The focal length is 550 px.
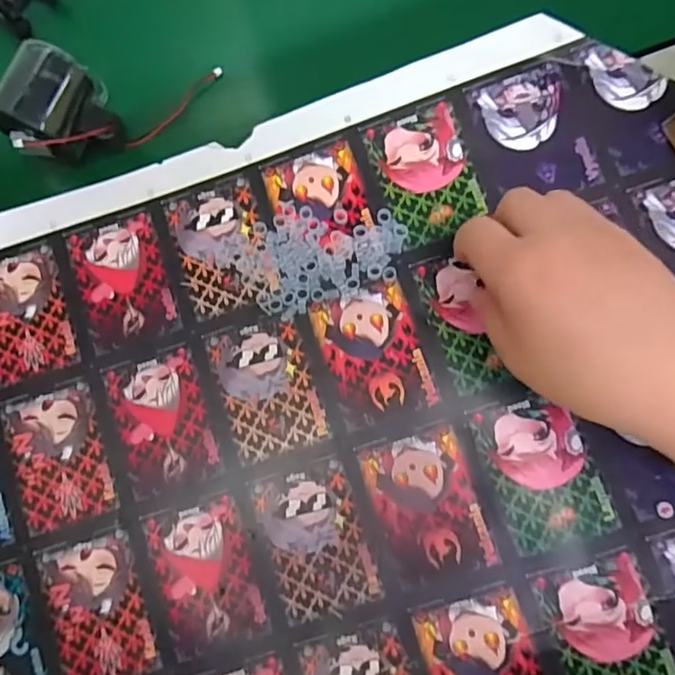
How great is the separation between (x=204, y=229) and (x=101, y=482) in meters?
0.168

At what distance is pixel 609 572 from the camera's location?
309 mm

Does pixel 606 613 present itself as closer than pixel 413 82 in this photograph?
Yes

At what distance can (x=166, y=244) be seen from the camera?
1.113ft

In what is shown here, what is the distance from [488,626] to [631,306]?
0.187 m

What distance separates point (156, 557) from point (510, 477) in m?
0.208

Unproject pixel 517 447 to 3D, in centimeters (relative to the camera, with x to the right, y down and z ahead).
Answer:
(9.9, 6.1, 31.9)

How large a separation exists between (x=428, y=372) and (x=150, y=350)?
0.169m

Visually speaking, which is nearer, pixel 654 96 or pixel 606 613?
pixel 606 613

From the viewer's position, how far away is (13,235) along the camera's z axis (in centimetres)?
33.7

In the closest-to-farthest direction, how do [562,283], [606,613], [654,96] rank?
[562,283] → [606,613] → [654,96]

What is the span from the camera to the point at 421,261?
336 mm

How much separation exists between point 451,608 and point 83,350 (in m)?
0.261

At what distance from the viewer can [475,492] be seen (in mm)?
319

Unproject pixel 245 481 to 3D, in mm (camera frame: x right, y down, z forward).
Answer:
(-55, 85, 323)

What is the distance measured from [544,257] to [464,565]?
0.578 ft

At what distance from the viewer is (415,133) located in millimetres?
341

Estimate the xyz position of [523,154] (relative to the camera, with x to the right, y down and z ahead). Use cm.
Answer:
(11.1, -11.1, 34.0)

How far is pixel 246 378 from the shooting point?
0.329 metres

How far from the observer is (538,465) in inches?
12.49

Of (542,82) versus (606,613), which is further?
(542,82)

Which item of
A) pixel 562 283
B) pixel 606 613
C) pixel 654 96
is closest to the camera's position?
pixel 562 283

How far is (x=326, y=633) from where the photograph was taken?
0.311 meters
